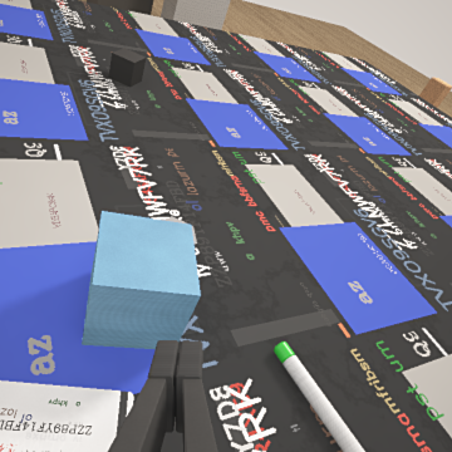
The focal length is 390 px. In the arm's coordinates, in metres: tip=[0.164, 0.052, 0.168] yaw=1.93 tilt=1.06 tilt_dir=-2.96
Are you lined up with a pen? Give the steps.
Pen: pixel (317, 399)
Spot straight below the gripper: (140, 442)
Offset right in the image ≈ 0.103 m
Offset up in the image ≈ 0.034 m
Image right, in the arm's axes = (cos(yaw), sin(yaw)) = (cos(1.93), sin(1.93)) = (-0.352, 0.936)
Image up, in the arm's axes = (-sin(yaw), cos(yaw)) = (-0.936, -0.352)
Move = offset right × image right + offset up × image up = 0.103 × (-0.352, 0.936) + 0.034 × (-0.936, -0.352) = (-0.068, 0.084) m
Goal = tip + move = (0.164, 0.052) + (-0.068, 0.084) = (0.096, 0.136) m
Length of the move = √((-0.068)² + 0.084²) = 0.108 m
Lined up (within 0.02 m)? 0.108 ≥ 0.02, so no
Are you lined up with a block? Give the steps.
Block: pixel (141, 283)
Spot straight below the gripper: (140, 442)
Offset right in the image ≈ -0.018 m
Offset up in the image ≈ 0.055 m
Image right, in the arm's axes = (cos(yaw), sin(yaw)) = (cos(1.93), sin(1.93)) = (-0.352, 0.936)
Image up, in the arm's axes = (-sin(yaw), cos(yaw)) = (-0.936, -0.352)
Move = offset right × image right + offset up × image up = -0.018 × (-0.352, 0.936) + 0.055 × (-0.936, -0.352) = (-0.045, -0.036) m
Goal = tip + move = (0.164, 0.052) + (-0.045, -0.036) = (0.119, 0.016) m
Length of the move = √((-0.045)² + (-0.036)²) = 0.058 m
Lined up (within 0.02 m)? 0.058 ≥ 0.02, so no
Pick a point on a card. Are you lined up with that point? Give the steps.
Card: pixel (32, 418)
Spot straight below the gripper: (140, 442)
Offset right in the image ≈ -0.055 m
Offset up in the image ≈ 0.005 m
Image right, in the arm's axes = (cos(yaw), sin(yaw)) = (cos(1.93), sin(1.93)) = (-0.352, 0.936)
Image up, in the arm's axes = (-sin(yaw), cos(yaw)) = (-0.936, -0.352)
Move = offset right × image right + offset up × image up = -0.055 × (-0.352, 0.936) + 0.005 × (-0.936, -0.352) = (0.015, -0.053) m
Goal = tip + move = (0.164, 0.052) + (0.015, -0.053) = (0.179, -0.001) m
Length of the move = √(0.015² + (-0.053)²) = 0.055 m
Lined up (within 0.02 m)? 0.055 ≥ 0.02, so no
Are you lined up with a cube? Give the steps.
Cube: pixel (127, 67)
Spot straight below the gripper: (140, 442)
Offset right in the image ≈ -0.081 m
Offset up in the image ≈ 0.425 m
Image right, in the arm's axes = (cos(yaw), sin(yaw)) = (cos(1.93), sin(1.93)) = (-0.352, 0.936)
Image up, in the arm's axes = (-sin(yaw), cos(yaw)) = (-0.936, -0.352)
Move = offset right × image right + offset up × image up = -0.081 × (-0.352, 0.936) + 0.425 × (-0.936, -0.352) = (-0.369, -0.225) m
Goal = tip + move = (0.164, 0.052) + (-0.369, -0.225) = (-0.205, -0.173) m
Length of the move = √((-0.369)² + (-0.225)²) = 0.432 m
Lined up (within 0.02 m)? 0.432 ≥ 0.02, so no
